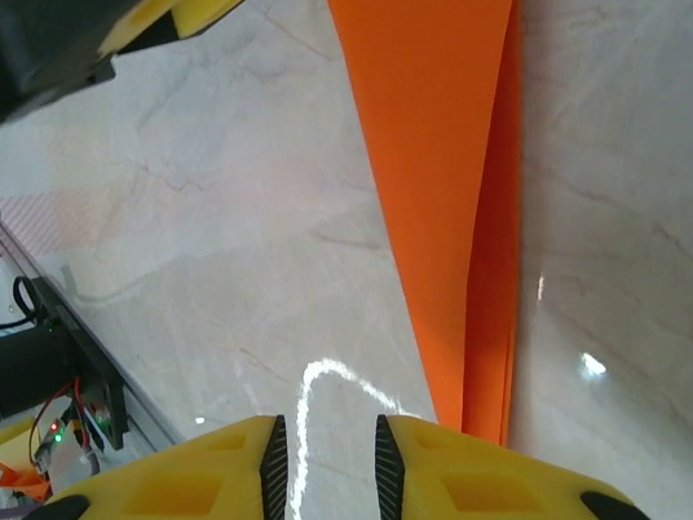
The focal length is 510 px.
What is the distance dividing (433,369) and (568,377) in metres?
0.033

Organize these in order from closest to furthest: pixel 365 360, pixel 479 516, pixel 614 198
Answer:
pixel 479 516
pixel 614 198
pixel 365 360

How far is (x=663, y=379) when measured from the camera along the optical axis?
9.2cm

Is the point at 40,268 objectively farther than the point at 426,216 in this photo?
Yes

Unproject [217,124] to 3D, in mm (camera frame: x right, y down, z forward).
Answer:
(-46, -48, 178)

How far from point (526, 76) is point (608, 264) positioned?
0.123ft

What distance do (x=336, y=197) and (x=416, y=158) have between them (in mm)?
32

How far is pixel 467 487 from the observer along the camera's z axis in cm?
7.1

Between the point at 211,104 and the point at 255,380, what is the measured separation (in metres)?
0.108

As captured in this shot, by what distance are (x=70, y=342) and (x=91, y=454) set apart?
0.106 meters

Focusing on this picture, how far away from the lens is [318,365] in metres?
0.169

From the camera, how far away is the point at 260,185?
0.167 m

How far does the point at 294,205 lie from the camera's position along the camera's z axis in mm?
157

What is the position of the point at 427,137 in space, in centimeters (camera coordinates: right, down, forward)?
(1.8, -2.7, 11.3)

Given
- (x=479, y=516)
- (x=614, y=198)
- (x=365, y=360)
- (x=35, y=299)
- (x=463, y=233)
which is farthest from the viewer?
(x=35, y=299)

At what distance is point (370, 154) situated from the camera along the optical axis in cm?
12.7

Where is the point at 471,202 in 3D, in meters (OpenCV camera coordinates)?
(0.027, -0.012, 0.109)

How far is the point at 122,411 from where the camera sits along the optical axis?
361 mm

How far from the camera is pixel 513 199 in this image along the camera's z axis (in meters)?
0.102

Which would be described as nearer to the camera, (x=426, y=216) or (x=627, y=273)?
(x=627, y=273)

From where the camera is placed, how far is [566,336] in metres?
0.103

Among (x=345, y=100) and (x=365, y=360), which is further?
(x=365, y=360)

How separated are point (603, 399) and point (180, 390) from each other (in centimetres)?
22.4
